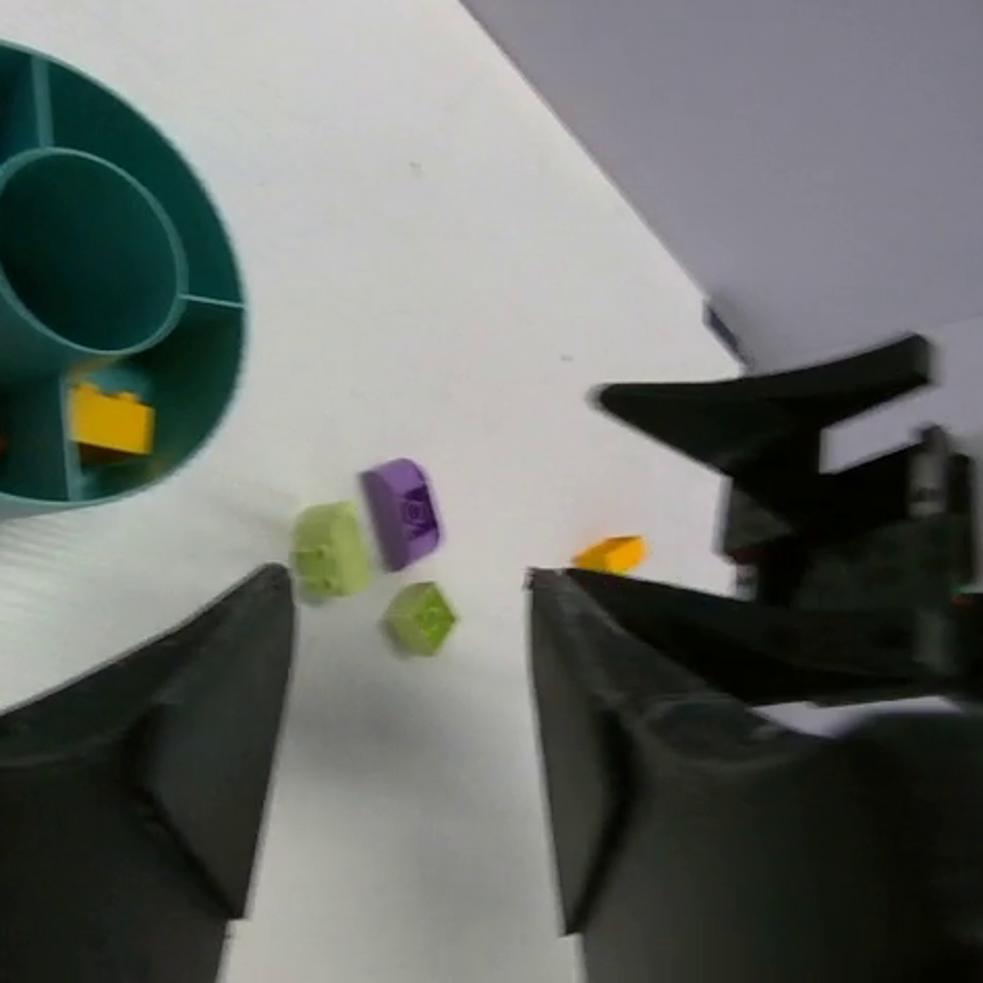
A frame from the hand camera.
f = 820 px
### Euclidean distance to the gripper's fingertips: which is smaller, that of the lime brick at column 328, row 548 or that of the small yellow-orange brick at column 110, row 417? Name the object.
the small yellow-orange brick

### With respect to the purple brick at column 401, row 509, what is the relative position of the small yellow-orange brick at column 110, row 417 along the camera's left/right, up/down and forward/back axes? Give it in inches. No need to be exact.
4 inches left, then 1 inch up, then 7 inches back

